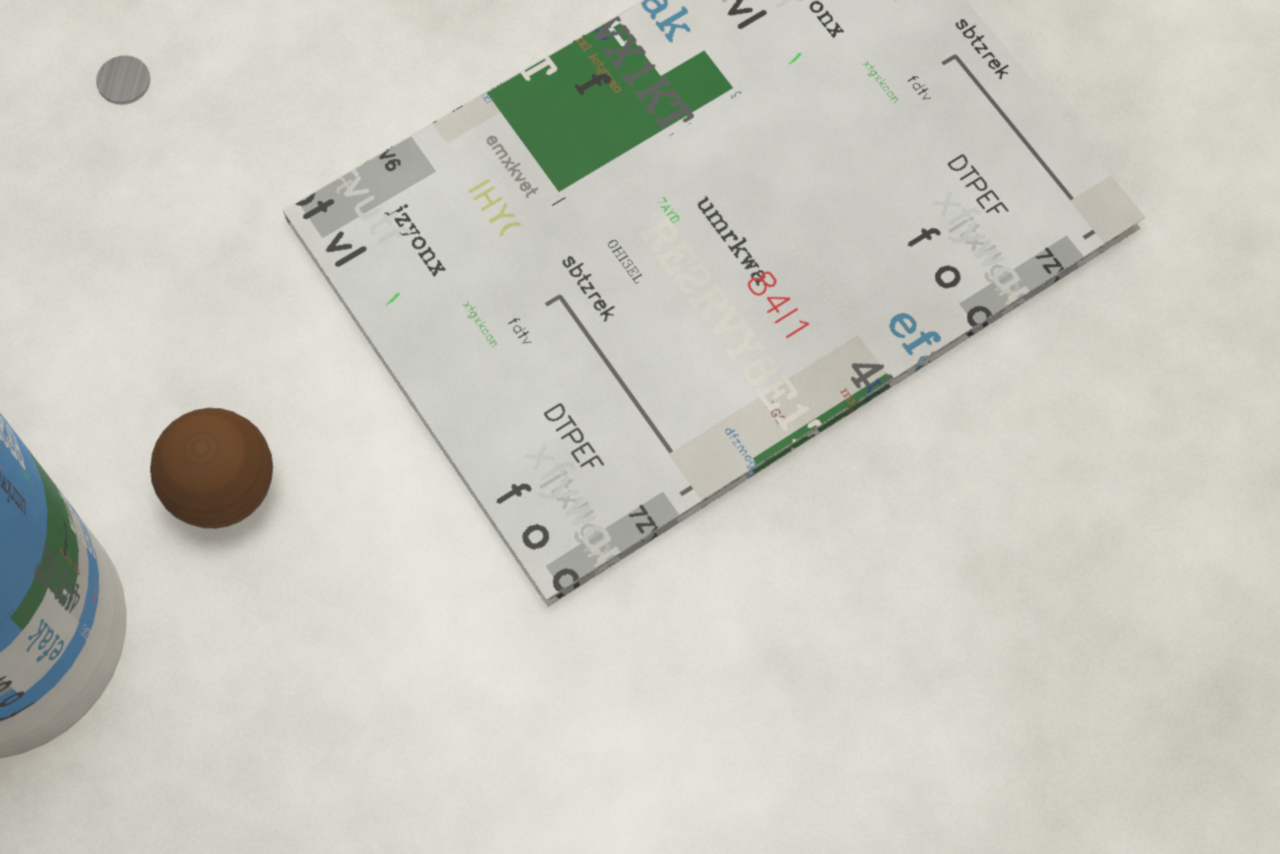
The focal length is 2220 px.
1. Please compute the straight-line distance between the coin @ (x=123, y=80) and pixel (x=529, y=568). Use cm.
Around 23.9 cm
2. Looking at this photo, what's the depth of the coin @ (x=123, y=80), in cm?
Around 80.1 cm
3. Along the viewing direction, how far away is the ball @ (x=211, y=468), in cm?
Around 71.1 cm
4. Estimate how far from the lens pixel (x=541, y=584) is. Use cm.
Around 72.8 cm
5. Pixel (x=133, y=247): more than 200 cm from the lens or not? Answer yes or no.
No
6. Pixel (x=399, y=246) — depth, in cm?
Around 77.0 cm
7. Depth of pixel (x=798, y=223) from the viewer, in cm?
Around 77.3 cm
